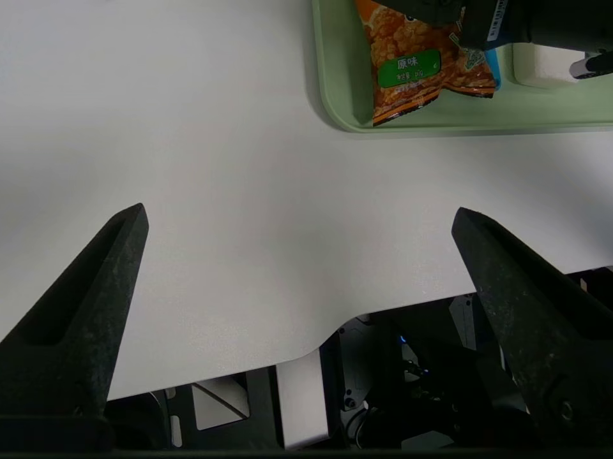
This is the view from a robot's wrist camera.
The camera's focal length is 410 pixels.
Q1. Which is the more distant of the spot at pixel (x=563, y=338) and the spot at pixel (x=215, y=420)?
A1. I'd go with the spot at pixel (x=215, y=420).

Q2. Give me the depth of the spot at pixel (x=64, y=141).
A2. 0.244 meters from the camera.

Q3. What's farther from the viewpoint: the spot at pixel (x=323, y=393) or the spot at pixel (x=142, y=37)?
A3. It would be the spot at pixel (x=323, y=393).

